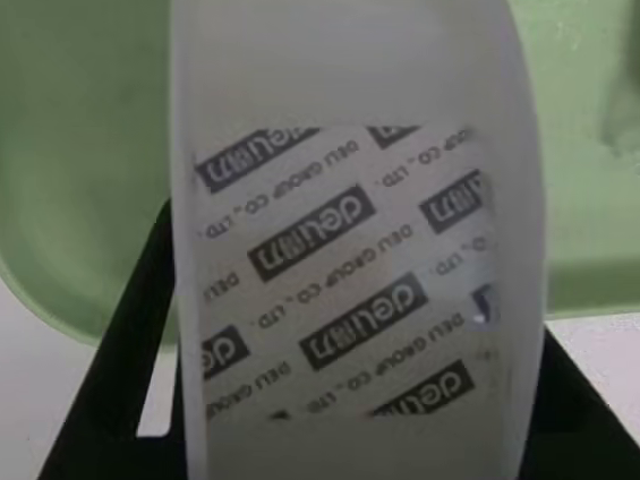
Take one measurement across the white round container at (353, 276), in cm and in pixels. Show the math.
Real size ≈ 3.8 cm
Edge pixels: (176, 282), (544, 269)
Size in pixels = sqrt((544 - 176)^2 + (282 - 269)^2) = 368 px
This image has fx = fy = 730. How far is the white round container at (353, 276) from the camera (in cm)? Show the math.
Depth = focal length * real size / size in pixels = 730 * 3.8 / 368 = 7.5 cm
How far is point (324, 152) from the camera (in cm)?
7.5
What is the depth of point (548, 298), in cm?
17.9
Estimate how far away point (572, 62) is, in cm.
15.6
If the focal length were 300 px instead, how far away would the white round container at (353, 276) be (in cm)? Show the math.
Depth = focal length * real size / size in pixels = 300 * 3.8 / 368 = 3.1 cm
